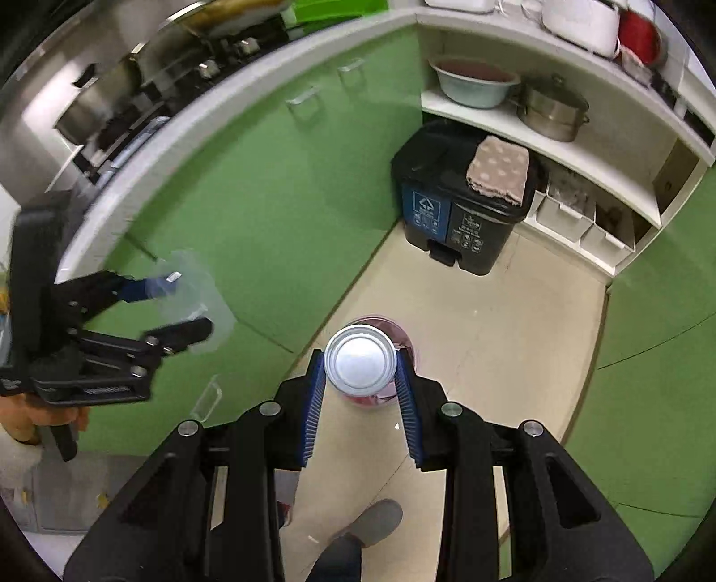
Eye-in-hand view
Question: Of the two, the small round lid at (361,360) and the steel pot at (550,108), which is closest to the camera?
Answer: small round lid

